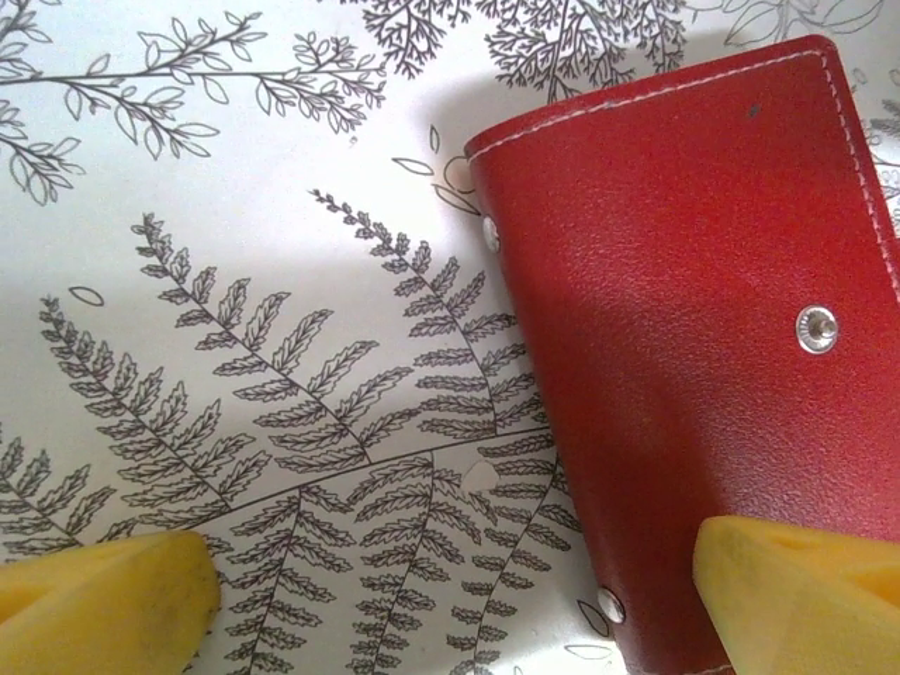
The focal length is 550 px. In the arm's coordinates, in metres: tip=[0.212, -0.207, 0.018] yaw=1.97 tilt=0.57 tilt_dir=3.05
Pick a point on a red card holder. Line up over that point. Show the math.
Red card holder: at (677, 211)
Spot straight below the gripper: (449, 522)
Gap right in the image ≈ 0.036 m
Gap up in the image ≈ 0.055 m
Image right, in the arm's axes = (cos(yaw), sin(yaw)) = (cos(1.97), sin(1.97)) = (-0.389, 0.921)
Image up, in the arm's axes = (-sin(yaw), cos(yaw)) = (-0.921, -0.389)
Move = gap right × image right + gap up × image up = 0.036 × (-0.389, 0.921) + 0.055 × (-0.921, -0.389) = (-0.065, 0.012) m
Goal = tip + move = (0.212, -0.207) + (-0.065, 0.012) = (0.147, -0.195) m
Length of the move = √((-0.065)² + 0.012²) = 0.066 m
Lined up to begin with (within 0.02 m)? 0.066 ≥ 0.02, so no
